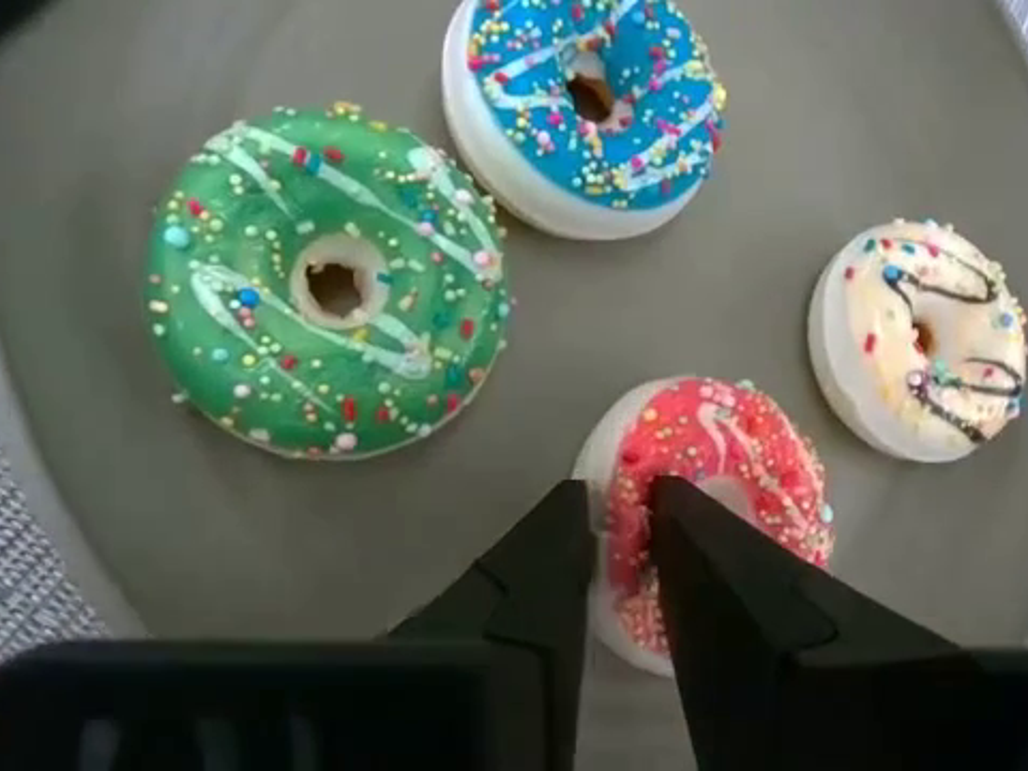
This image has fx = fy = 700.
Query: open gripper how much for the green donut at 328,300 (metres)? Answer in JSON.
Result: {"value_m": 0.046}
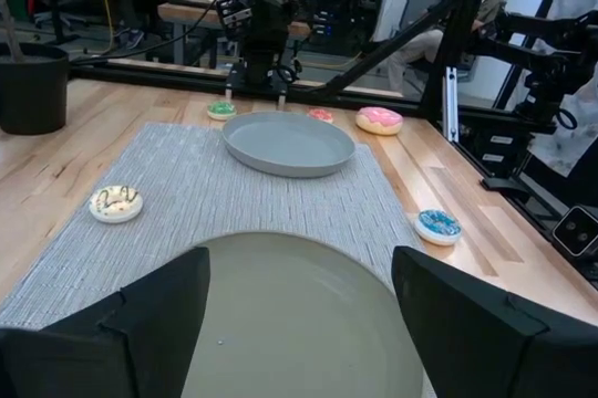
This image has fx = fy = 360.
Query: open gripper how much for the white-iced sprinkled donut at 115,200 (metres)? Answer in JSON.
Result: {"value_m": 0.049}
